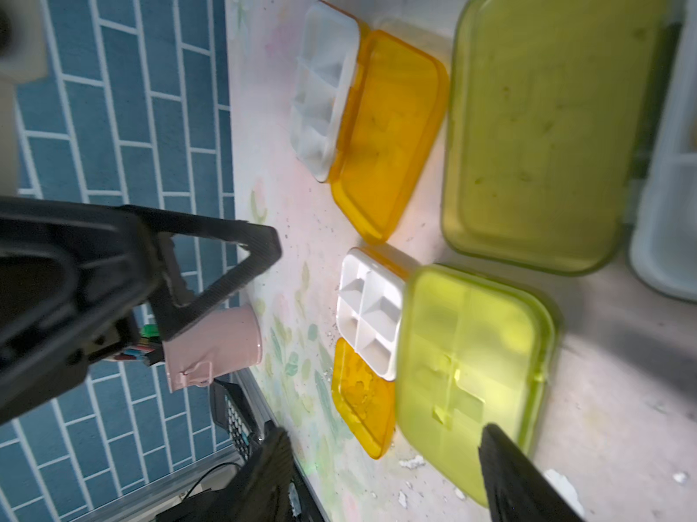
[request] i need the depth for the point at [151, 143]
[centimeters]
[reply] Looks like 45.3 centimeters.
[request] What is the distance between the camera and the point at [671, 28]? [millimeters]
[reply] Approximately 75 millimeters.
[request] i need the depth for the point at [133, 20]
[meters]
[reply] The point at [133, 20] sits about 0.404 meters away.
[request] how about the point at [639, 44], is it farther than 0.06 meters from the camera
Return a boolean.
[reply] true
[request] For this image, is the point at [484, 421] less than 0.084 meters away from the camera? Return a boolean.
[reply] false
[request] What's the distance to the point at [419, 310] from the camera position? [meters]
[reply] 0.146 meters.
